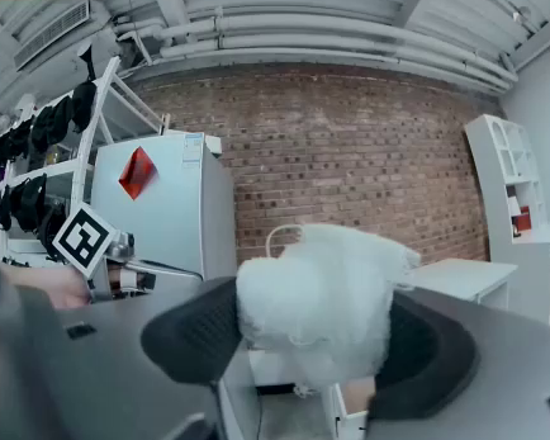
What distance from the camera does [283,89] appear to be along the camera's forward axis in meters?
1.307

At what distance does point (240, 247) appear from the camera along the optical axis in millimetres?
1269

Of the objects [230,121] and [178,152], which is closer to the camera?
[178,152]

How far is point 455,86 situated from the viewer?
1.253 m

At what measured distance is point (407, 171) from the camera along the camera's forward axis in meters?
1.238

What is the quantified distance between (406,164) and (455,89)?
142.1 cm

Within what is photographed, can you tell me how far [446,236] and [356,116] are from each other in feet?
4.126

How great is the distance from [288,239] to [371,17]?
6.848 feet

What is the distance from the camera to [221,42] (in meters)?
1.069

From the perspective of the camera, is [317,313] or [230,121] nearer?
[317,313]

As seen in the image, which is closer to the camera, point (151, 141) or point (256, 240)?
point (151, 141)

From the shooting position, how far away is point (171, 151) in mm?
660

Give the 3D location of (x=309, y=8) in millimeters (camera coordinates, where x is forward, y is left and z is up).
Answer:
(1000, -213, 1757)

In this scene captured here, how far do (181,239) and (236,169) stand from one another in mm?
764

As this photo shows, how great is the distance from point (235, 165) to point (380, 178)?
1.061 meters

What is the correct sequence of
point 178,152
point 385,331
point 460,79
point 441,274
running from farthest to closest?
point 460,79, point 441,274, point 178,152, point 385,331

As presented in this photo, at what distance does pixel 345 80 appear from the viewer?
4.245ft

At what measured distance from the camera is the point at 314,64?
131.7 cm

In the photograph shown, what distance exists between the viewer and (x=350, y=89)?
1286mm

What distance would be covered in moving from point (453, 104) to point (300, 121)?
1742 millimetres

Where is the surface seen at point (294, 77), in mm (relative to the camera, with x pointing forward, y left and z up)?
(1310, -127, 1167)

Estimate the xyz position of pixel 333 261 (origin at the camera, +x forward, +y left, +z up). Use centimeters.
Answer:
(8.2, -2.5, -1.9)

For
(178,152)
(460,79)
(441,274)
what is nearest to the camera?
(178,152)
